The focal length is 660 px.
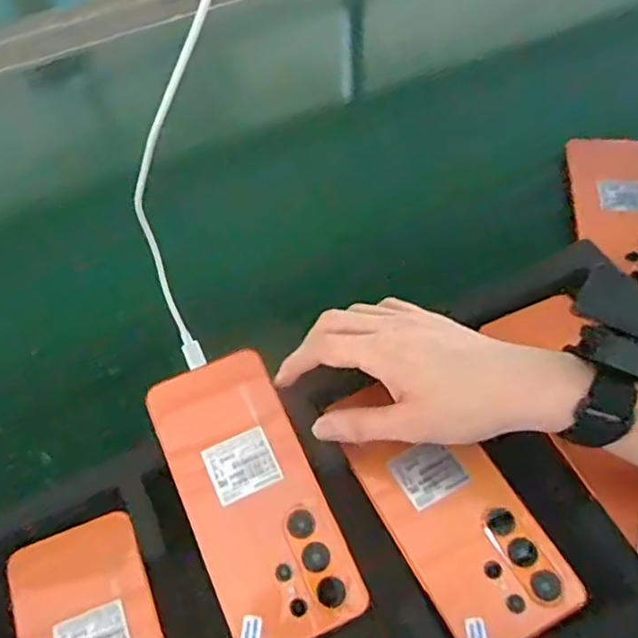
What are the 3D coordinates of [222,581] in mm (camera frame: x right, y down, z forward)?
(-55, 148, 366)

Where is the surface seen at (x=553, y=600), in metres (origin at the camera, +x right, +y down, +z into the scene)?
(0.126, 0.153, 0.365)

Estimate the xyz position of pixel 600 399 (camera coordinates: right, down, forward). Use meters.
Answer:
(0.145, 0.042, 0.352)

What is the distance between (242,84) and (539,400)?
1429 mm

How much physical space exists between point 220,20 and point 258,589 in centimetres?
145.2

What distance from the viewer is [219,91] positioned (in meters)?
1.594

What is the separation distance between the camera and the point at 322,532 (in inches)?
14.91

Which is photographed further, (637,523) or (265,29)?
(265,29)

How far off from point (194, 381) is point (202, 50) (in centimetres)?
133.6

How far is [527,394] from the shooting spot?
359 mm

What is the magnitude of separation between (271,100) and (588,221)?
48.79 inches

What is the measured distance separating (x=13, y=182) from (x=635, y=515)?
4.277ft

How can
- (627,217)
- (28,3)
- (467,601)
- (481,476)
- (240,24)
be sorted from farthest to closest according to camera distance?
(240,24) → (28,3) → (627,217) → (481,476) → (467,601)

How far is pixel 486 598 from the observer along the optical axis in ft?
1.209

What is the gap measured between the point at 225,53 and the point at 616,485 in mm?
1448

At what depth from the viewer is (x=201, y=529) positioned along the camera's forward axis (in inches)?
14.78

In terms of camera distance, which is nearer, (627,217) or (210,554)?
(210,554)

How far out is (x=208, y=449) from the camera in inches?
15.62

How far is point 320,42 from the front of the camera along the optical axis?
5.166ft

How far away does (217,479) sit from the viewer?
1.279ft

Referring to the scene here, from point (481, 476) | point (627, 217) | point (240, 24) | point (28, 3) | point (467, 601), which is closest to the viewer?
point (467, 601)

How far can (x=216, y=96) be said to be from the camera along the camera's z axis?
159.6 cm

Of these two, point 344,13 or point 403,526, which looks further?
point 344,13
